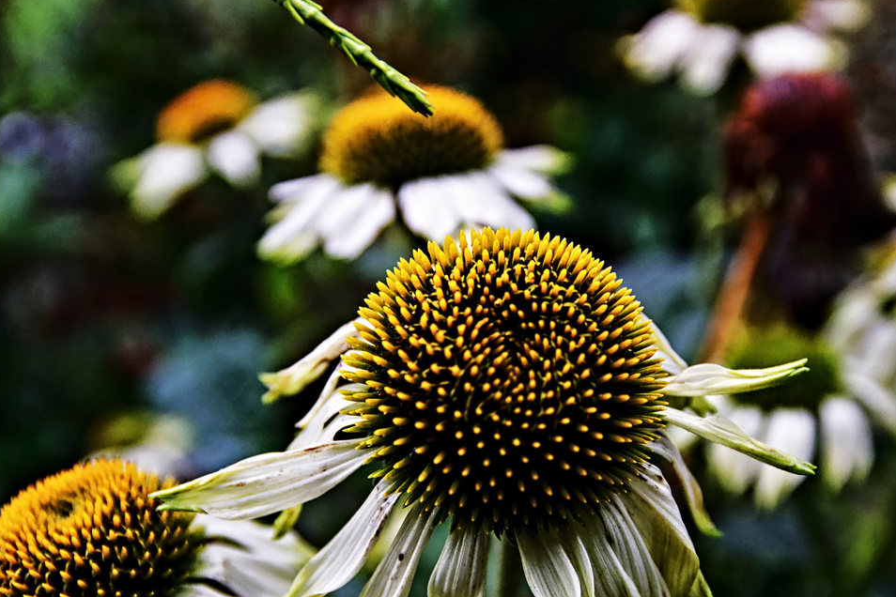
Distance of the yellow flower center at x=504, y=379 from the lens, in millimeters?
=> 141
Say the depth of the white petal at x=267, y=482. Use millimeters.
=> 144
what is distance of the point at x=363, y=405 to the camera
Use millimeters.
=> 146
